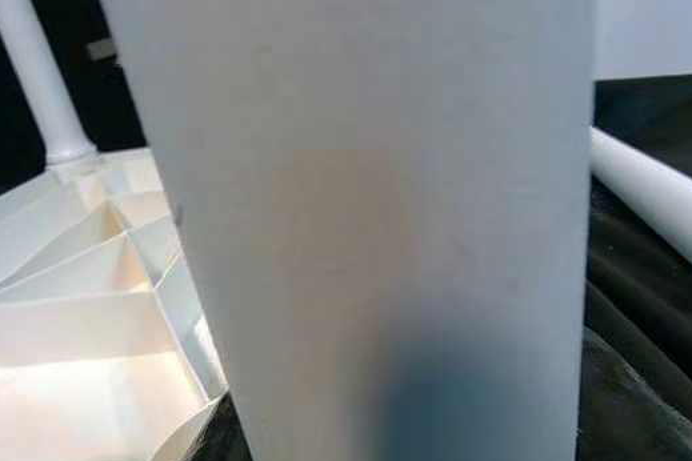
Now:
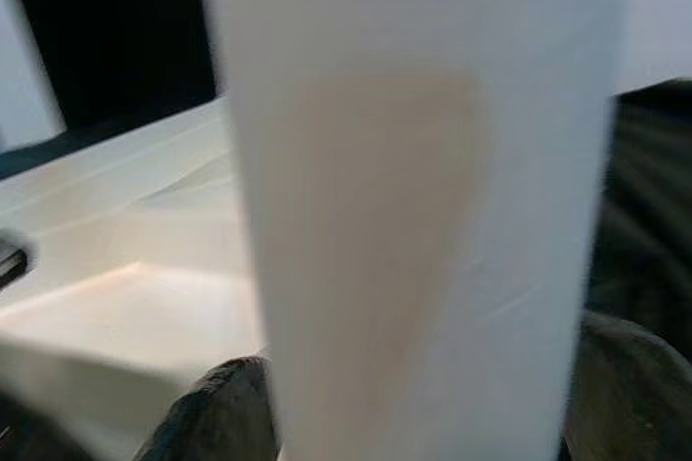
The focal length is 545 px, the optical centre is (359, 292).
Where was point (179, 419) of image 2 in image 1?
on the gripper
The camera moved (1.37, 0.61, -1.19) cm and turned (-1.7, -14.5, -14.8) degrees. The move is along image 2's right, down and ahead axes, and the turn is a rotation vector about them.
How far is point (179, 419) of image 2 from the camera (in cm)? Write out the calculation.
Same point in image 1: it moves with the camera, so can't triangulate
Depth by eye: about 6.9 cm
